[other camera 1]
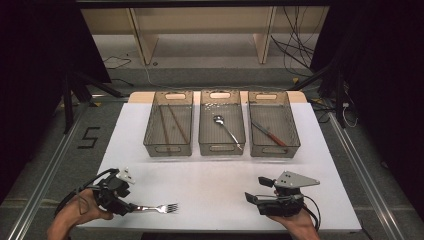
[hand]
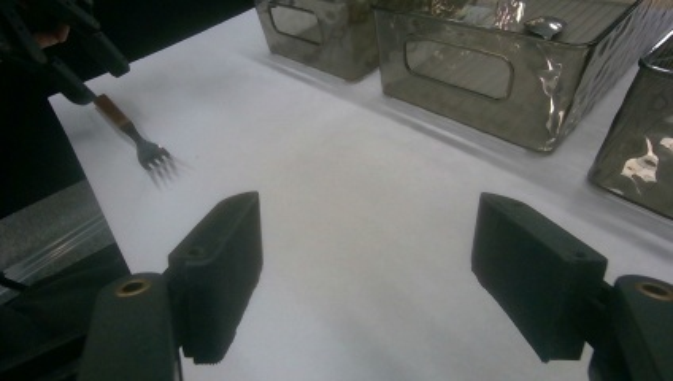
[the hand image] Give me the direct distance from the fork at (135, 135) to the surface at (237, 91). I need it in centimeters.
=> 10.8 centimeters.
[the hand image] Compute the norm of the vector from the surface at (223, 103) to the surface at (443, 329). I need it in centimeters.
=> 29.2 centimeters.
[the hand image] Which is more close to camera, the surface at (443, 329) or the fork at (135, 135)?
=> The surface at (443, 329).
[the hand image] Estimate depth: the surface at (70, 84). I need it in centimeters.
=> 30.2 centimeters.
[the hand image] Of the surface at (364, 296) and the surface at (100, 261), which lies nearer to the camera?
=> The surface at (364, 296).
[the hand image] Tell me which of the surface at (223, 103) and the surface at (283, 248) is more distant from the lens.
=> The surface at (223, 103).
